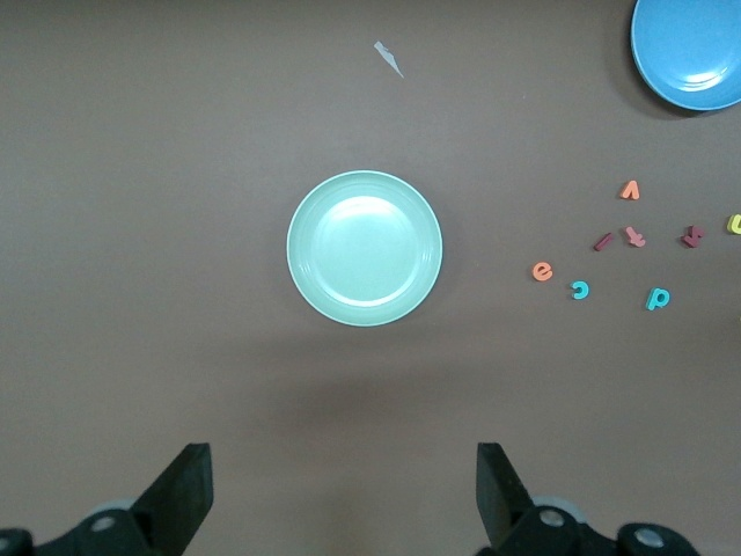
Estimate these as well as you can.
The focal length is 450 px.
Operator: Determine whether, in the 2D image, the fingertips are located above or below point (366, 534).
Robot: above
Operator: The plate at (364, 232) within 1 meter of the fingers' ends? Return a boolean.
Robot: true
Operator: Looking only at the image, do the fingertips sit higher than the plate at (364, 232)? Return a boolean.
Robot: false
